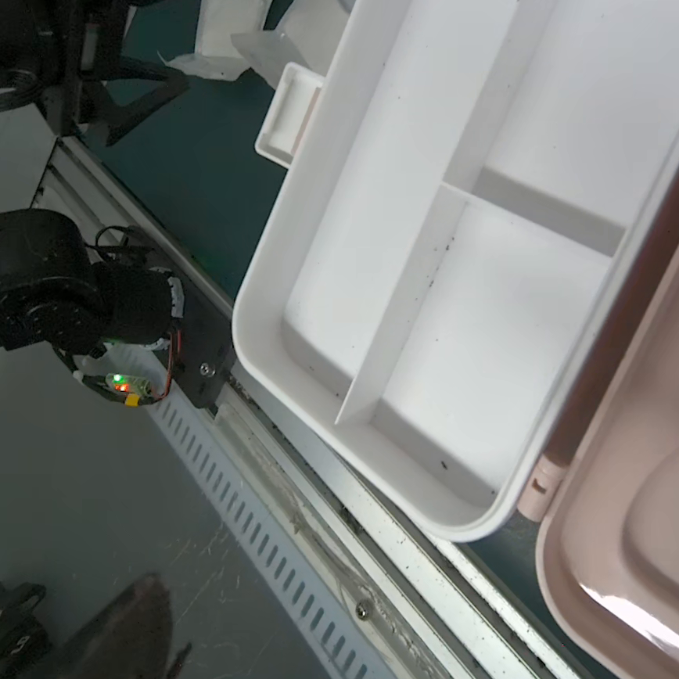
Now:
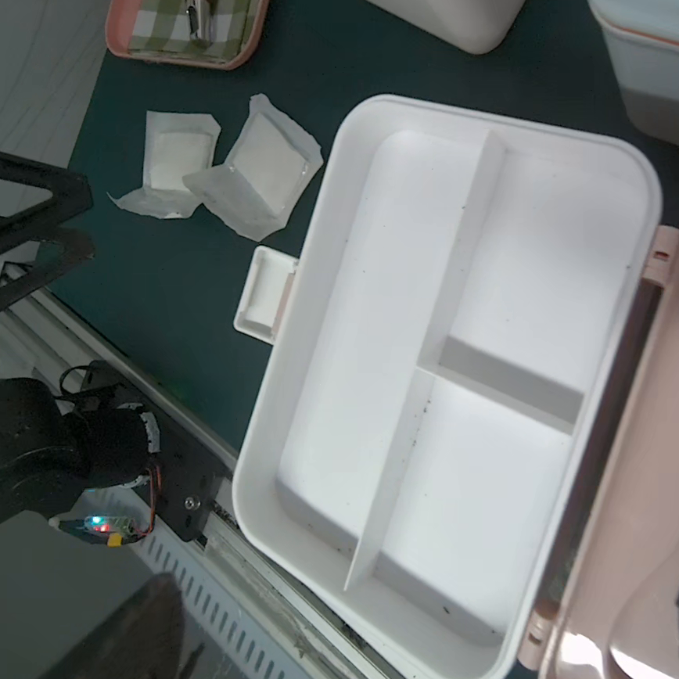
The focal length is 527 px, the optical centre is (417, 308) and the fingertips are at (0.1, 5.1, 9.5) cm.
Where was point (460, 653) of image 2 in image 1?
[451, 505]
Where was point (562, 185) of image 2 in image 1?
out of view
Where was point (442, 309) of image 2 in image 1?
[477, 130]
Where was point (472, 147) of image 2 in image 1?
out of view
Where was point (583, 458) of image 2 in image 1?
[619, 295]
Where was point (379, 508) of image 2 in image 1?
[380, 348]
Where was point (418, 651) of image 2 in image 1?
[408, 494]
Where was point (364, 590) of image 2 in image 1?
[357, 432]
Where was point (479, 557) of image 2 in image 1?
[486, 410]
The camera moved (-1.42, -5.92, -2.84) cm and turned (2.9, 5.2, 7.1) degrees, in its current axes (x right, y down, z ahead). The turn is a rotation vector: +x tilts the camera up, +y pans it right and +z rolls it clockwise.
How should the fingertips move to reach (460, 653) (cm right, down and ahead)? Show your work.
Same point in image 1: (451, 505)
Lens distortion: small, but non-square pixels can throw off triangulation
Estimated depth ≈ 22.7 cm
Right of the camera ≈ 1.8 cm
Down from the camera ≈ 13.9 cm
Offset = (right, down, depth) − fingertips = (1.8, 13.9, 22.7) − (0.1, 5.1, 9.5) = (1.7, 8.8, 13.2) cm
Would the fingertips close on that exact spot? no
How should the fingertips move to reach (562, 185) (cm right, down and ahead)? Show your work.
Same point in image 1: out of view, so can't triangulate
Estimated depth ≈ 23.9 cm
Right of the camera ≈ 6.6 cm
Down from the camera ≈ -5.2 cm
Offset = (right, down, depth) − fingertips = (6.6, -5.2, 23.9) − (0.1, 5.1, 9.5) = (6.5, -10.3, 14.4) cm
Would the fingertips close on that exact spot? no
